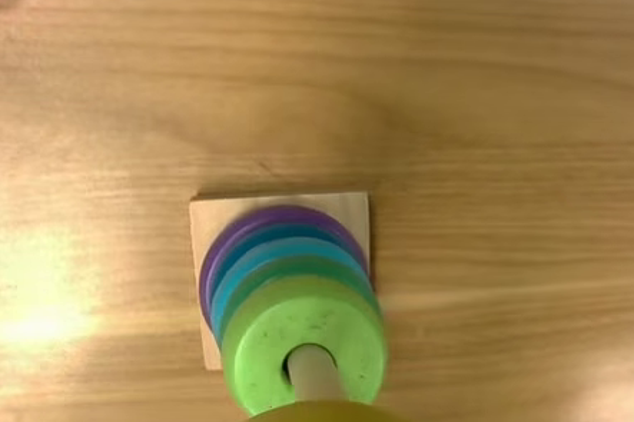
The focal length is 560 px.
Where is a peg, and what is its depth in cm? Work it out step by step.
Location: (314, 375)
Edge pixels: (291, 381), (337, 368)
Apparent span = sqrt((337 - 291)**2 + (381 - 368)**2) = 48 px
True span ~ 1.4 cm
Distance from the camera = focal length * true span / apparent span = 560 * 1.4 / 48 = 16.3 cm
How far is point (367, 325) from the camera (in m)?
0.174
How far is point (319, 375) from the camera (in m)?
0.157
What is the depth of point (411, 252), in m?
0.296
